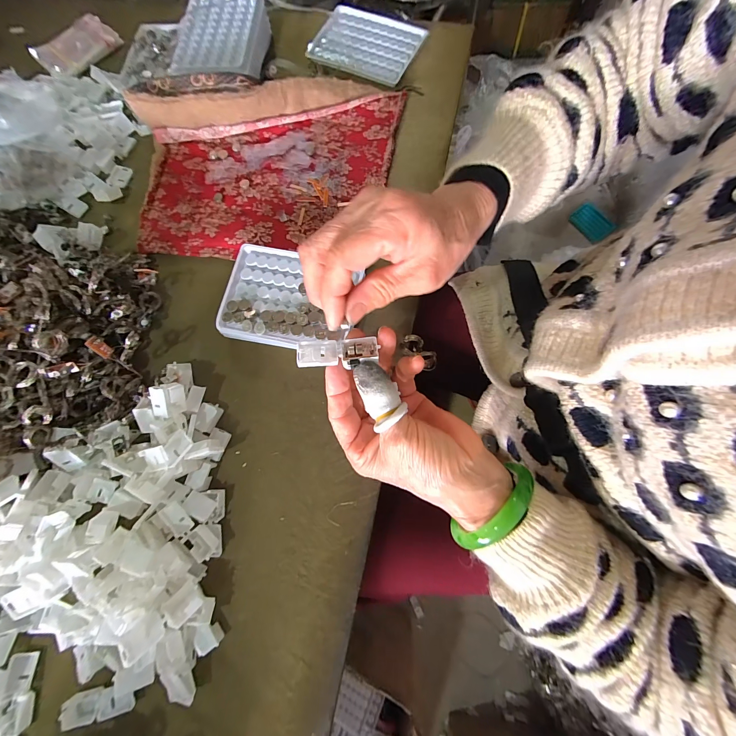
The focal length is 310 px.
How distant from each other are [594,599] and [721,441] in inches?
5.38

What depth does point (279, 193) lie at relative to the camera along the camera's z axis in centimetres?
35.1

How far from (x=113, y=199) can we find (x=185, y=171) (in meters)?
0.089

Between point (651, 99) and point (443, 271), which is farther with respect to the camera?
point (651, 99)

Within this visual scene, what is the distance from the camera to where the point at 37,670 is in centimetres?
27.1

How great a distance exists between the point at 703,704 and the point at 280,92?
588 mm

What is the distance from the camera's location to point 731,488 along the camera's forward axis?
137mm

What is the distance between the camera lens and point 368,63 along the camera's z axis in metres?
0.395

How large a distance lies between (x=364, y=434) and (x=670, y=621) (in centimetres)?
23.4

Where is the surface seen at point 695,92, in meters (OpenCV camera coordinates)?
(0.214, -0.180, 0.205)

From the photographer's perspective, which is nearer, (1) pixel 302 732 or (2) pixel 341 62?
(1) pixel 302 732

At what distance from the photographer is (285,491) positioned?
0.942ft

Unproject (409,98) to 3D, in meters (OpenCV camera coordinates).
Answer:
(0.050, -0.323, 0.377)

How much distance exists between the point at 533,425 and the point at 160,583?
0.341 meters

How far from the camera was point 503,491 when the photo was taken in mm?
215

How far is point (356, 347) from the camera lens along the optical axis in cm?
21.8

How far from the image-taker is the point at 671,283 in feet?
0.490

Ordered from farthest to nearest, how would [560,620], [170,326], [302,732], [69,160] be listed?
[69,160] → [170,326] → [302,732] → [560,620]

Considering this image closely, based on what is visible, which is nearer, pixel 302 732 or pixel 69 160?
pixel 302 732

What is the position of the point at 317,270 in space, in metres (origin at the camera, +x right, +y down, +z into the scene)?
(-0.031, -0.059, 0.191)

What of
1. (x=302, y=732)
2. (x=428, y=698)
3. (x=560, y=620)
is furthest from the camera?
(x=428, y=698)

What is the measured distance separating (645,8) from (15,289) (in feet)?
1.743

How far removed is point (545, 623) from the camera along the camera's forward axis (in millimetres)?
214
